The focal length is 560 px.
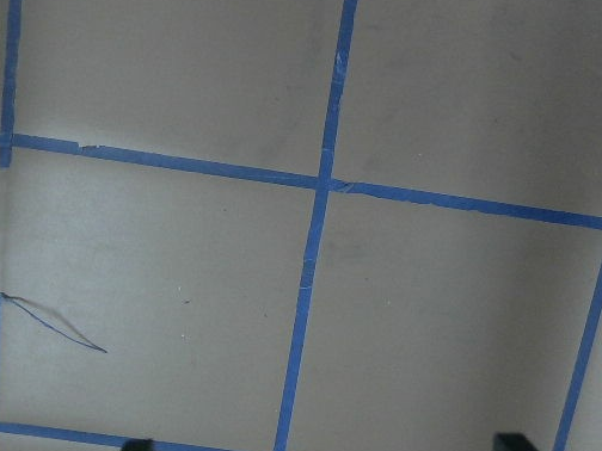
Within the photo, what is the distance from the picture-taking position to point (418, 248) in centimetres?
44.9

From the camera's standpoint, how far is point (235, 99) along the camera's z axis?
426 mm

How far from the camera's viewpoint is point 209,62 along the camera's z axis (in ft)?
1.381

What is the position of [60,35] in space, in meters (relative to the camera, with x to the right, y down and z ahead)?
(-0.179, -0.142, 0.413)

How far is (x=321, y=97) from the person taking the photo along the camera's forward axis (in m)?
0.429

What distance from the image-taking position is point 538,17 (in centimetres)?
42.9

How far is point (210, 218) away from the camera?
43.7 centimetres

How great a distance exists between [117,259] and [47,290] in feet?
0.207

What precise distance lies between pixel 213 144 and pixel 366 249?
146 millimetres

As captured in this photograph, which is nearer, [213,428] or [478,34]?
[478,34]

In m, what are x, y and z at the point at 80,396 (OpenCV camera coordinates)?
(-0.184, 0.143, 0.451)

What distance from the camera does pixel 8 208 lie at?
1.402ft

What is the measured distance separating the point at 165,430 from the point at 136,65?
0.297m

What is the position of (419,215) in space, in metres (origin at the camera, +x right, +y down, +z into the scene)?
(0.094, -0.008, 0.446)

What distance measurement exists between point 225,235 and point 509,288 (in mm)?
235

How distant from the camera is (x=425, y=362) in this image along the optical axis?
1.518 ft

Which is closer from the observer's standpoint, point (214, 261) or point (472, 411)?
point (214, 261)

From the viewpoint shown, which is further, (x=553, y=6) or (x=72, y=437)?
(x=72, y=437)

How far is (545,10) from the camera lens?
42.9cm

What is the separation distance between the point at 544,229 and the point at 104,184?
0.350 metres

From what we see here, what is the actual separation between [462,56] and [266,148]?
163 mm
